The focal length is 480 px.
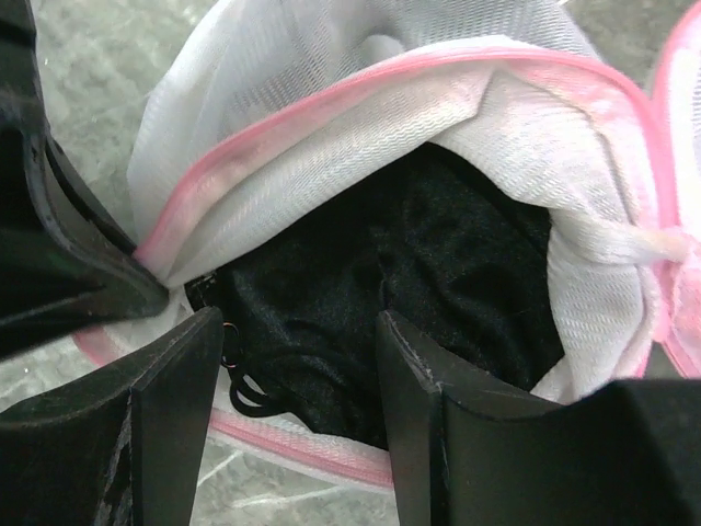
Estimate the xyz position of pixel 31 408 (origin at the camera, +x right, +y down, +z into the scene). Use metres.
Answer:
(-0.050, 0.023, 0.070)

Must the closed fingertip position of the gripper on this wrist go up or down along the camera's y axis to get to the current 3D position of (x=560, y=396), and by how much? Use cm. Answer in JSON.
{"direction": "down", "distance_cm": 2.3}

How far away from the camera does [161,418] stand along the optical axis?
9.1 cm

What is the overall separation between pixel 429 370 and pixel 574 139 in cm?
8.2

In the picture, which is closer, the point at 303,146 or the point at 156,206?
the point at 303,146

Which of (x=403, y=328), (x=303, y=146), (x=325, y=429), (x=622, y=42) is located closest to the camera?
(x=403, y=328)

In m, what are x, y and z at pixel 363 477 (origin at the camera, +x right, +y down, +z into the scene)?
(0.004, 0.068, 0.152)

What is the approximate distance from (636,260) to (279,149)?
0.11m

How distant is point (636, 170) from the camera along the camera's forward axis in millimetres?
134

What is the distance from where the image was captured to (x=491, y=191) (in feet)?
0.56

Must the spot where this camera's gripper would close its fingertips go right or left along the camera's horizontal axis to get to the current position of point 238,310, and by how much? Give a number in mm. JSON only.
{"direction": "left", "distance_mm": 26}

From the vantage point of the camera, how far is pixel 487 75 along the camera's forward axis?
0.13 meters

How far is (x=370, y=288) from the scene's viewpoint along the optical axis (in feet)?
0.59

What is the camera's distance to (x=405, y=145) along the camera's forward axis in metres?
0.14

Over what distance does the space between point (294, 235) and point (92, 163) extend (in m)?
0.10

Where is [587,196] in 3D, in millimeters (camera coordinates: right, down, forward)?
(64, -18, 134)

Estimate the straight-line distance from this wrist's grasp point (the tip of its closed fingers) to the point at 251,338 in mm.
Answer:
35

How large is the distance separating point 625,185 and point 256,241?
0.11m

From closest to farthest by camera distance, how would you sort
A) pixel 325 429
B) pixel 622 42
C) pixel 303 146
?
1. pixel 303 146
2. pixel 325 429
3. pixel 622 42

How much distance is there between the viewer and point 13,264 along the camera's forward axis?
118mm

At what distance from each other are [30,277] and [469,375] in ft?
0.39

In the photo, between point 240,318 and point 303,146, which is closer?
point 303,146

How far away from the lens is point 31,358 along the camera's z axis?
0.19m

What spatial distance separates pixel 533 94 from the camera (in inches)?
5.23

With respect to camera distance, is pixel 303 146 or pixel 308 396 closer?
pixel 303 146

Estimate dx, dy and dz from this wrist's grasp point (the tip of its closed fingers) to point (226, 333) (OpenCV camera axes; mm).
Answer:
(-30, 8, 27)

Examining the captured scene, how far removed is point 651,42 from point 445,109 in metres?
0.14
